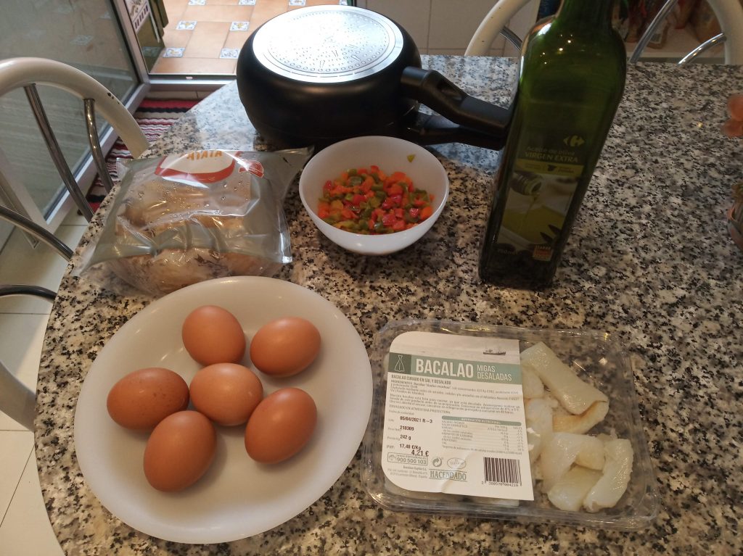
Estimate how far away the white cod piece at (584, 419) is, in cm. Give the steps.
Endpoints: (552, 423), (607, 412)
Real span ≈ 5.9 cm
Apparent span = √((607 - 552)² + (423 - 412)²) = 56 px
Focal length ≈ 510 px
Depth = focal length × real span / apparent span = 510 × 5.9 / 56 = 53.7 cm
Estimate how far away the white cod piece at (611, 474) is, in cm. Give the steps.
Endpoints: (622, 438), (597, 511)
Real span ≈ 7.5 cm
Apparent span = √((622 - 597)² + (511 - 438)²) = 77 px
Depth = focal length × real span / apparent span = 510 × 7.5 / 77 = 49.7 cm
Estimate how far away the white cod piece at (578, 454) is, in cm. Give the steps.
Endpoints: (539, 461), (604, 461)
Real span ≈ 6.5 cm
Apparent span = 604 - 539 = 65 px
Depth = focal length × real span / apparent span = 510 × 6.5 / 65 = 51.0 cm
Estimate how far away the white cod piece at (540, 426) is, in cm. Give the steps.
Endpoints: (530, 399), (535, 462)
Real span ≈ 6.6 cm
Apparent span = √((535 - 530)² + (462 - 399)²) = 63 px
Depth = focal length × real span / apparent span = 510 × 6.6 / 63 = 53.4 cm
